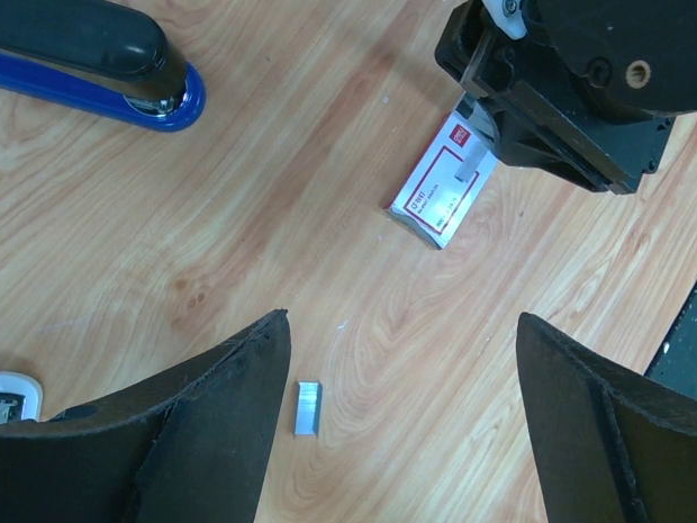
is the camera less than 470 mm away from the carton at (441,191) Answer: yes
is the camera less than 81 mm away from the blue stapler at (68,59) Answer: no
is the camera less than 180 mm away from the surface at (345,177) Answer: no
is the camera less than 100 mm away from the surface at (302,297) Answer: no
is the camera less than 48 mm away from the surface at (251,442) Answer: no
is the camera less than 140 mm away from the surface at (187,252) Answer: no
